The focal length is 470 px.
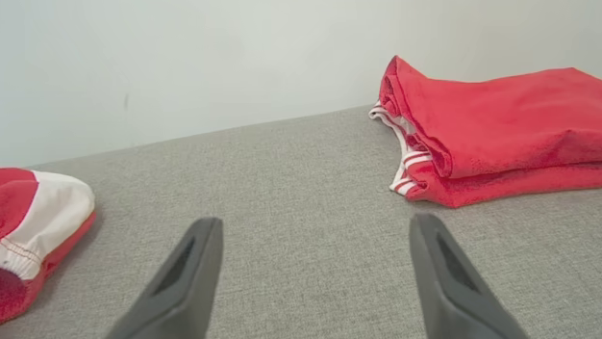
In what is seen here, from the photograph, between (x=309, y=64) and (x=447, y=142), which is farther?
(x=309, y=64)

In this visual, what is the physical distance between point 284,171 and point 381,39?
31.8cm

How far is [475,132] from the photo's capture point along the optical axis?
1.010ft

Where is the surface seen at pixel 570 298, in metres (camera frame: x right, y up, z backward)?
(0.131, -0.062, -0.212)

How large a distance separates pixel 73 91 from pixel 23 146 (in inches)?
4.09

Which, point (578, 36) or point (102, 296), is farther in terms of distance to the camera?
point (578, 36)

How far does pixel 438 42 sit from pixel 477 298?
57.4 cm

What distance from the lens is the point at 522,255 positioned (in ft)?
0.79

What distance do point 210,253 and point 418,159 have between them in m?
0.23

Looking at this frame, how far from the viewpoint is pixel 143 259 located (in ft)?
0.91

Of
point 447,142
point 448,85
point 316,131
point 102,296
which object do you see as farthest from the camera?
point 316,131

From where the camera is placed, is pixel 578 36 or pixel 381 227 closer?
pixel 381 227

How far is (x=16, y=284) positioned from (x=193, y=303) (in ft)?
0.70

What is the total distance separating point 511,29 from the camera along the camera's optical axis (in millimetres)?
604

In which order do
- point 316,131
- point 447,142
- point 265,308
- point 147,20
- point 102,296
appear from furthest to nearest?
1. point 147,20
2. point 316,131
3. point 447,142
4. point 102,296
5. point 265,308

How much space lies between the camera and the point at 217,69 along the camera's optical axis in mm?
597

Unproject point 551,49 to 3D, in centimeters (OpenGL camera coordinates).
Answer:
(33.6, 16.2, -62.0)

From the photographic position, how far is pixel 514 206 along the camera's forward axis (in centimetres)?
27.8

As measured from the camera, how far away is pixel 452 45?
60.8cm

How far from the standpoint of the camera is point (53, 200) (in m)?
0.28

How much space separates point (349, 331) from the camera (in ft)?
0.70

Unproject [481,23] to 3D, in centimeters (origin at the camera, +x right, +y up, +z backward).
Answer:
(23.0, 18.6, -59.9)
